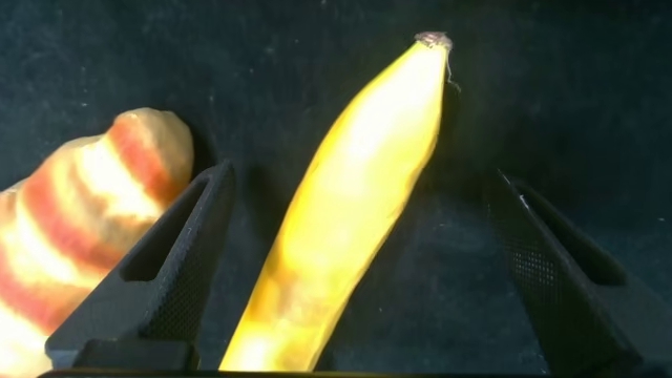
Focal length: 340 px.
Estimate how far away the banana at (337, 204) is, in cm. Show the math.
Real size ≈ 3.2 cm
Endpoints: (299, 185), (389, 231)
Apparent size = √((389 − 299)² + (231 − 185)²) = 101 px
Depth = focal length × real size ÷ apparent size = 340 × 3.2 ÷ 101 = 10.8 cm
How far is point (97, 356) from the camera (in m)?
0.06
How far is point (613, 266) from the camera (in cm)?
8.1
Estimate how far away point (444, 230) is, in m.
0.14
